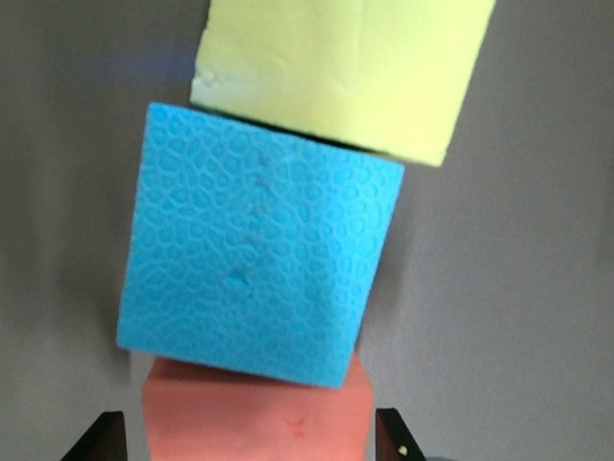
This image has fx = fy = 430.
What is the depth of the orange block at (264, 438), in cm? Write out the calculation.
Real size ≈ 6.5 cm
Opposite edges: (147, 438), (367, 438)
Size in the image = 367 − 147 = 220 px
Distance = focal length × real size / size in the image = 430 × 6.5 / 220 = 12.7 cm
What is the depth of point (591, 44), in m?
0.15
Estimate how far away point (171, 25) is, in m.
0.14
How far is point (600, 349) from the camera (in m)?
0.18
